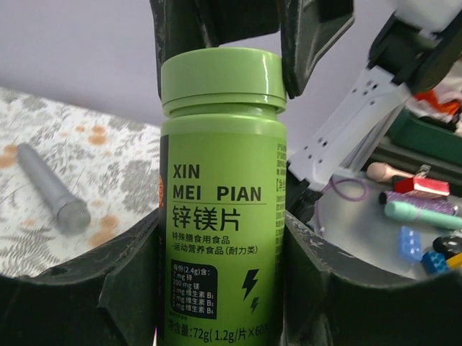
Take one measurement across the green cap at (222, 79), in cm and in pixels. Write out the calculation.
Real size ≈ 4.3 cm
Opposite edges: (161, 82), (282, 78)
Apparent size = √((282 - 161)² + (82 - 78)²) = 121 px
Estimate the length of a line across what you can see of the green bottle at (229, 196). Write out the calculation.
Real size ≈ 4.4 cm
Opposite edges: (160, 196), (285, 197)
Apparent size = √((285 - 160)² + (197 - 196)²) = 125 px
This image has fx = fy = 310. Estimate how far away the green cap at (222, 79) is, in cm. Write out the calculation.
Depth = focal length · real size / apparent size = 310 · 4.3 / 121 = 11.0 cm
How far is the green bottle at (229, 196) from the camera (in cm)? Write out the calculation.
Depth = focal length · real size / apparent size = 310 · 4.4 / 125 = 10.9 cm
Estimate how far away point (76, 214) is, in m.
0.48
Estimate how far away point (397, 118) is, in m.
0.85
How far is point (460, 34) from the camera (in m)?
0.38
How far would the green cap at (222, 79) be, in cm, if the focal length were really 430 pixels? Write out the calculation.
Depth = focal length · real size / apparent size = 430 · 4.3 / 121 = 15.3 cm
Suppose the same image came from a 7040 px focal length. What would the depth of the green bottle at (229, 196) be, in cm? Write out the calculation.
Depth = focal length · real size / apparent size = 7040 · 4.4 / 125 = 247.8 cm
